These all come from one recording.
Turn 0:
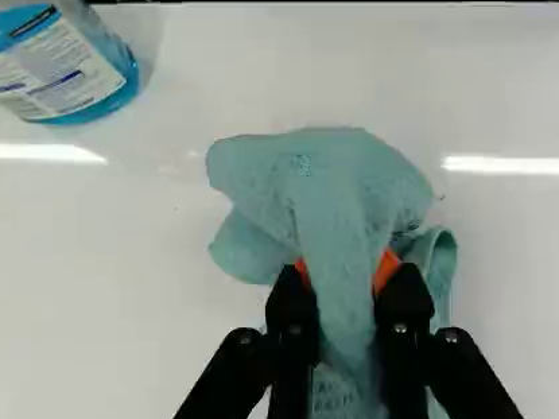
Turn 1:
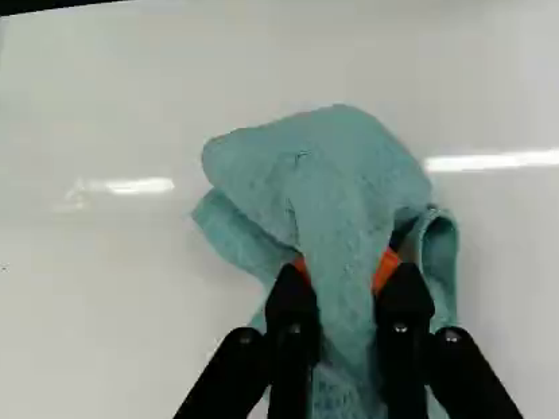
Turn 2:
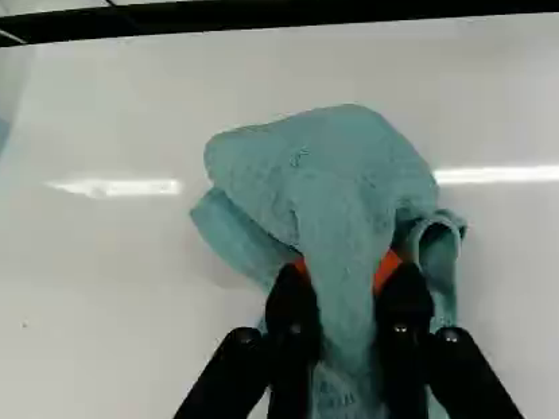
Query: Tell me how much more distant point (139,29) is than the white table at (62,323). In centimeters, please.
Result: 5.4 centimeters
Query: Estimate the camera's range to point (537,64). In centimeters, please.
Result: 21.2 centimeters
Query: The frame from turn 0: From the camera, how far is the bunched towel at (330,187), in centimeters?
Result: 11.7 centimeters
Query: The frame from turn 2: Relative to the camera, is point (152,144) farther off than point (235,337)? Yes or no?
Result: yes
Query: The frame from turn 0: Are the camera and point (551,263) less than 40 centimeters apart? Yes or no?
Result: yes
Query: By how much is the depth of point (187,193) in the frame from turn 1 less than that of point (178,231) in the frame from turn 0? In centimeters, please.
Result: 5.8 centimeters
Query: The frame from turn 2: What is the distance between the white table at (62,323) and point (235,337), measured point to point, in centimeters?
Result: 15.7 centimeters
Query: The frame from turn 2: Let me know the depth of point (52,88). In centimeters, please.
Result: 28.3 centimeters
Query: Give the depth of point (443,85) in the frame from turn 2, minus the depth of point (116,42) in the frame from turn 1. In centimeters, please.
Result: -6.4 centimeters
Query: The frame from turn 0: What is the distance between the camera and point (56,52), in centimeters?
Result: 26.2 centimeters
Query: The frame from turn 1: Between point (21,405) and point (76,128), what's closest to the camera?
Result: point (21,405)
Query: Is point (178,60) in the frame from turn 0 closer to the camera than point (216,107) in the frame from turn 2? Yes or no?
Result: no
